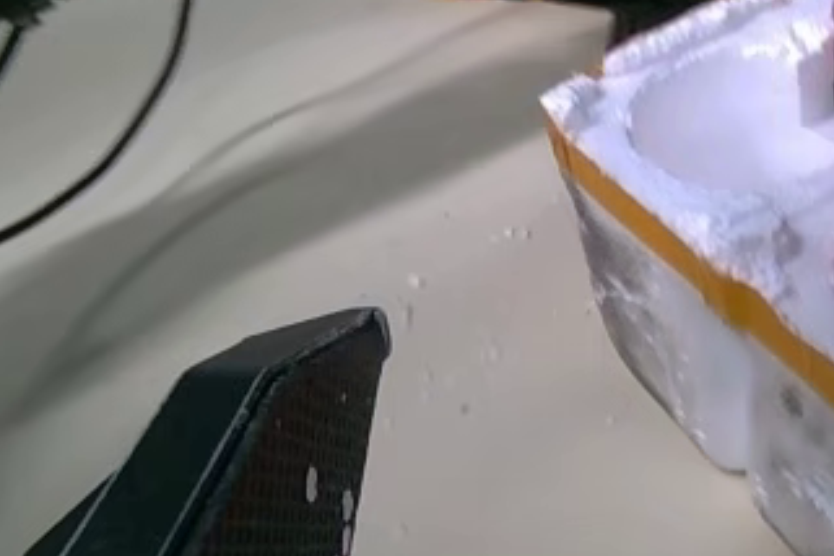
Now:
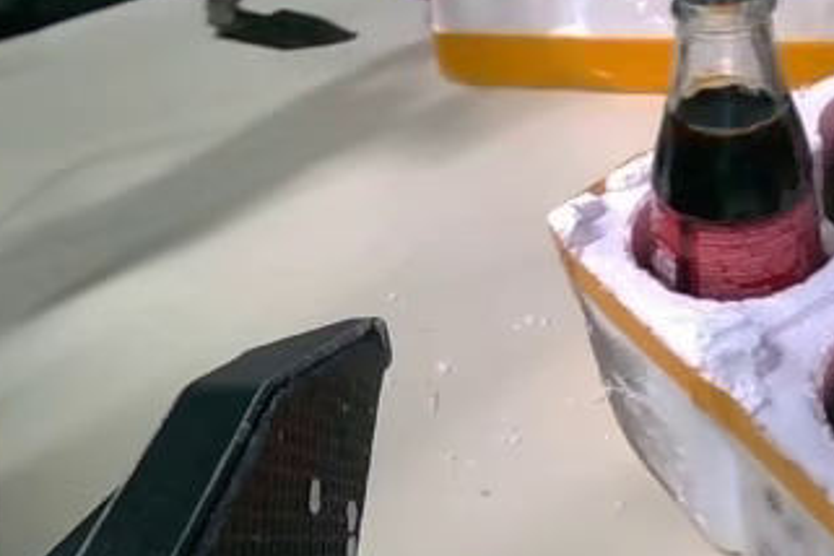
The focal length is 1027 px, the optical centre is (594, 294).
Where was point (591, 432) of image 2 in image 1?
[578, 346]
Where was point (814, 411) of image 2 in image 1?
out of view
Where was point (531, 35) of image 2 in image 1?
out of view
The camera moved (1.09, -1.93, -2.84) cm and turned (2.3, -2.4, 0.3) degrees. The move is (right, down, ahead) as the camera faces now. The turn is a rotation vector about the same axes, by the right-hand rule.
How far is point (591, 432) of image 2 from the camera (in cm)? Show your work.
In image 1: (578, 346)
Lens distortion: small
Without the rotation = (578, 346) rotated by (-2.3, 2.4, -0.3) degrees = (621, 387)
Disparity in y = 387 − 432 = -45 px
Pixels from centre = 387 − 294 = 93 px
Depth = (focal length × move down − pixels from centre × move ahead) / disparity = (1027 × (-1.93) − 93 × (-2.84)) / (-45) = (-1982.11 − (-264.12)) / (-45) = -1717.99 / (-45) = 38.2 cm
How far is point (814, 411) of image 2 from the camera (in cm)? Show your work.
In image 1: out of view, so can't triangulate
Estimated depth ≈ 26.0 cm
